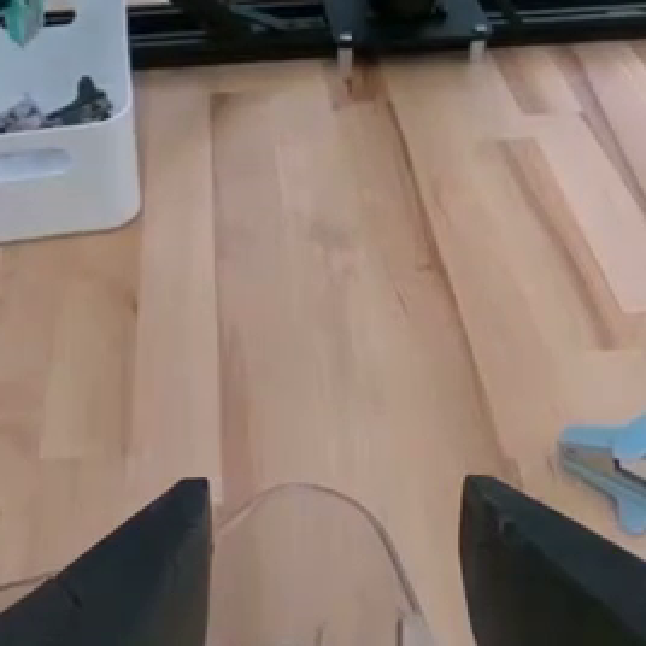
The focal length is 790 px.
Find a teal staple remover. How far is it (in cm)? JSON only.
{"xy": [608, 454], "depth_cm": 35.3}
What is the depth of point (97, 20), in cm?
57.4
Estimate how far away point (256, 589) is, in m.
0.346
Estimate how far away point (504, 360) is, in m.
0.426
